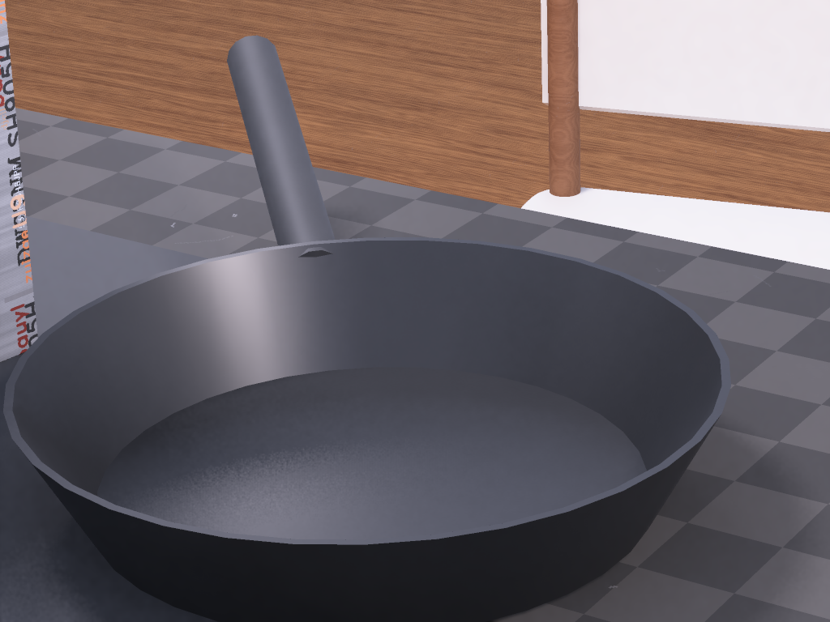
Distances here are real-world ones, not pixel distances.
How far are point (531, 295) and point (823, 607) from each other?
197 millimetres

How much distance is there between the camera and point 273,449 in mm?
918

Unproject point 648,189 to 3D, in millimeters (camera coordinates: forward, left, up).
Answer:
(3668, -324, 169)

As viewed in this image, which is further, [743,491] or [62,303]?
[62,303]

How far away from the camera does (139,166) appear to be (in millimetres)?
1201

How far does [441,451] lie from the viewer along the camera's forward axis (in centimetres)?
91.3

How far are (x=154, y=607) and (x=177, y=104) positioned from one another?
3.282 m

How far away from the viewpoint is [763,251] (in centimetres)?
223.7

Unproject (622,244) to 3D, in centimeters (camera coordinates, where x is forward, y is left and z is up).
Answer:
(109.4, -8.6, 2.7)

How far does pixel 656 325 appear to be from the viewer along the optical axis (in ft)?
3.034

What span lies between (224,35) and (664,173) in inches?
38.60

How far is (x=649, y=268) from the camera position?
3.511ft

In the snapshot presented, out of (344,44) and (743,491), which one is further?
(344,44)

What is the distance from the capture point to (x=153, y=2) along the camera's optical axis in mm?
4579

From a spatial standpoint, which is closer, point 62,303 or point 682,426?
point 682,426

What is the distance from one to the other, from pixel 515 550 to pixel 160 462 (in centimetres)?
17.4

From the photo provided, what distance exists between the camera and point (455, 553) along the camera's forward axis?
77.7 centimetres
